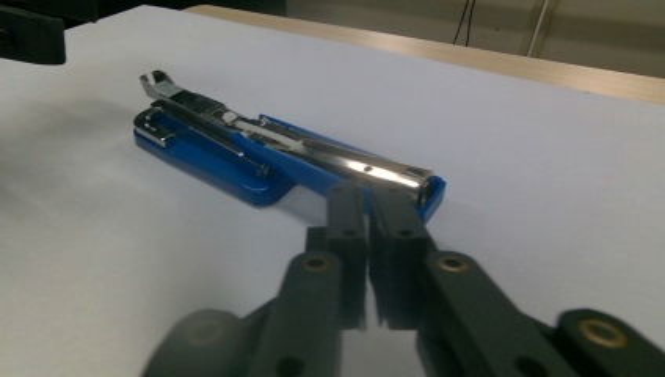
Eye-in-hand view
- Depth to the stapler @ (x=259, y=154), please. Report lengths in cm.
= 18.0
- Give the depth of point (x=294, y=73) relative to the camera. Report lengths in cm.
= 31.1
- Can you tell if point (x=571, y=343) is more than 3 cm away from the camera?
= yes
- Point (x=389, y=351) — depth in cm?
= 12.8
